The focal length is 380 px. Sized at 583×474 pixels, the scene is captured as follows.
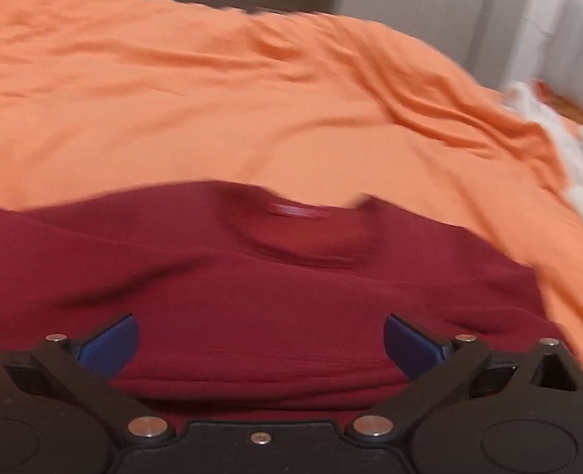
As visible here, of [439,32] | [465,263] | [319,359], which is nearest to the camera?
[319,359]

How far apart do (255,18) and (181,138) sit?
465mm

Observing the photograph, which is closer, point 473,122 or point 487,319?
point 487,319

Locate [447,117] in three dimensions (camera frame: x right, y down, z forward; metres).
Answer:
(0.327, -0.243, 0.725)

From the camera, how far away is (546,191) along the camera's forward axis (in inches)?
23.25

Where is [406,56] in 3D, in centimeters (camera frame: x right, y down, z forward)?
(25.0, -37.9, 72.7)

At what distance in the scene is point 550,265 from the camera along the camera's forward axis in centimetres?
39.6

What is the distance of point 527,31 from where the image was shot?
155.5cm

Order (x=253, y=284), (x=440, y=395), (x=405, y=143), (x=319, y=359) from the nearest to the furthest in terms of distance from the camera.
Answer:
(x=440, y=395) → (x=319, y=359) → (x=253, y=284) → (x=405, y=143)

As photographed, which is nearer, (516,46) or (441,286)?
(441,286)

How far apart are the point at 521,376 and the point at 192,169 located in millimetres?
367

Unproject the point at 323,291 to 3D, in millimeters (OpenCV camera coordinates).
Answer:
(22, 38, 264)

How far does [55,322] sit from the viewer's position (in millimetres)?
189

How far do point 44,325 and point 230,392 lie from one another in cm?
11.4

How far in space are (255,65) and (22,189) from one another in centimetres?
52.2

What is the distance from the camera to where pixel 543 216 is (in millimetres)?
473

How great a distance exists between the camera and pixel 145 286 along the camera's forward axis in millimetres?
229

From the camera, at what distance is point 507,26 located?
1.567 meters

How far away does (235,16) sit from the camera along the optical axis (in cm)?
73.0

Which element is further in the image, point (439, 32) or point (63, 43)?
point (439, 32)

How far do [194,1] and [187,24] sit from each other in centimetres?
102.2

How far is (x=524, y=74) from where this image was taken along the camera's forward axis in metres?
1.644

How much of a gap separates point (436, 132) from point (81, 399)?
754 mm
